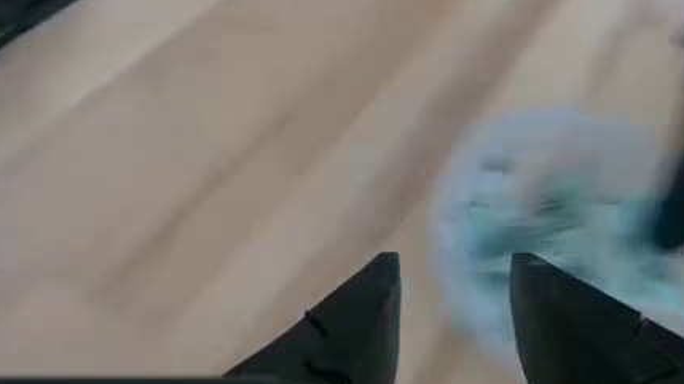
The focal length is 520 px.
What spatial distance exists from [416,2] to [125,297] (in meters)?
0.206

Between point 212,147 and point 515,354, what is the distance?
15.3 centimetres

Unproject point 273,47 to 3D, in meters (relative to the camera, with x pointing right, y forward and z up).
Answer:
(-0.033, 0.256, 0.071)

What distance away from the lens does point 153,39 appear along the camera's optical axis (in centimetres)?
25.0

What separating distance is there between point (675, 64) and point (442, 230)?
0.644 ft

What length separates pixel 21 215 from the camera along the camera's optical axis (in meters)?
0.206

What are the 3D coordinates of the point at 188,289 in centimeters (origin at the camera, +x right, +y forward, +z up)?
(-5.6, 20.0, -3.6)

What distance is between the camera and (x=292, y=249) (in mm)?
211

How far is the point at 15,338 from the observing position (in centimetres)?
18.7

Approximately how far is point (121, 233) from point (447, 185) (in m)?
0.135

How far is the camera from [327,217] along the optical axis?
219 mm

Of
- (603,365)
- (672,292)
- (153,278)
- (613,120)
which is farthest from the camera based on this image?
(613,120)

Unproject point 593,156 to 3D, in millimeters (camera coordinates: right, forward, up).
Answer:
(129, 250, 18)

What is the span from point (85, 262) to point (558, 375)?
0.582ft

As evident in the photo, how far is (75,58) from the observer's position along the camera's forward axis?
0.240m

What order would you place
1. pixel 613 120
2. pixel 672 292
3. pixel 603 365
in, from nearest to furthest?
pixel 603 365
pixel 672 292
pixel 613 120

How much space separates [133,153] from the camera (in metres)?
0.222

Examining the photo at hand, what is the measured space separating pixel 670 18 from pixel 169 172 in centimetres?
31.4

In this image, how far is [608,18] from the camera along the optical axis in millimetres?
299

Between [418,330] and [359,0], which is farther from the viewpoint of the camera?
[359,0]

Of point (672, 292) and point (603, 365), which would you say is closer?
point (603, 365)

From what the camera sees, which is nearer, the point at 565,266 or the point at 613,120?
the point at 565,266

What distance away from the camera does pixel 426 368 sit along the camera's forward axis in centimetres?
19.6
